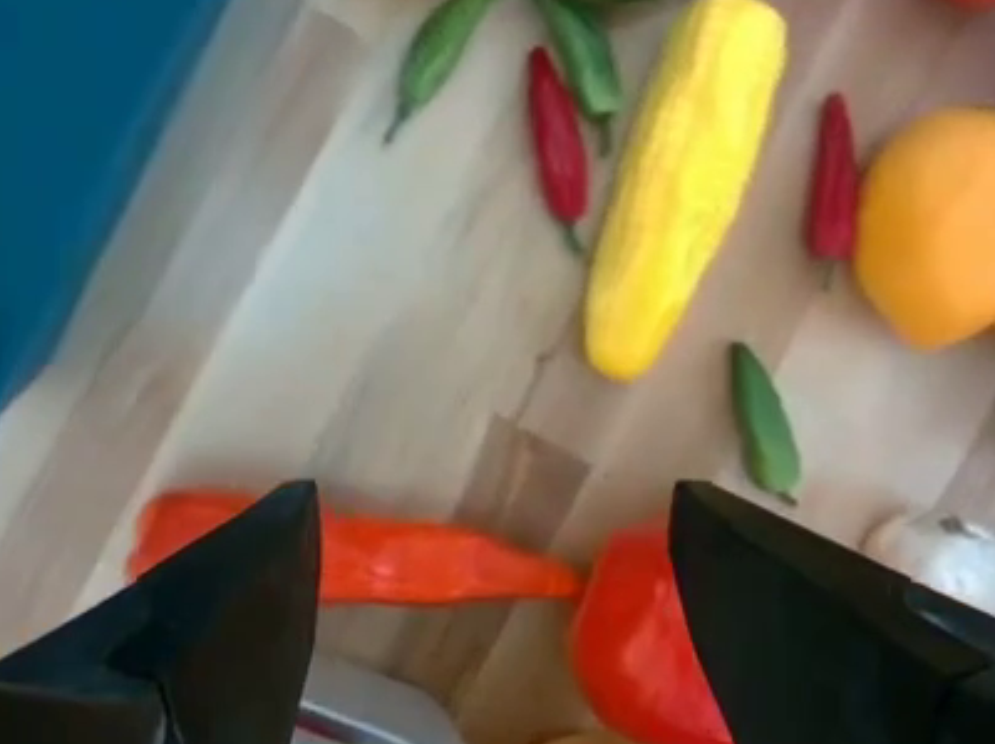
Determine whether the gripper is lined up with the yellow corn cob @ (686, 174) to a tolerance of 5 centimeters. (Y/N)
N

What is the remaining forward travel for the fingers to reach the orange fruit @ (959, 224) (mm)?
149 millimeters from the fingertips.

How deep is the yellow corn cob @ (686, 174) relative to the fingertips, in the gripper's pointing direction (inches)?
The yellow corn cob @ (686, 174): 5.9 inches.

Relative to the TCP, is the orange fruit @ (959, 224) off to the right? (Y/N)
Y

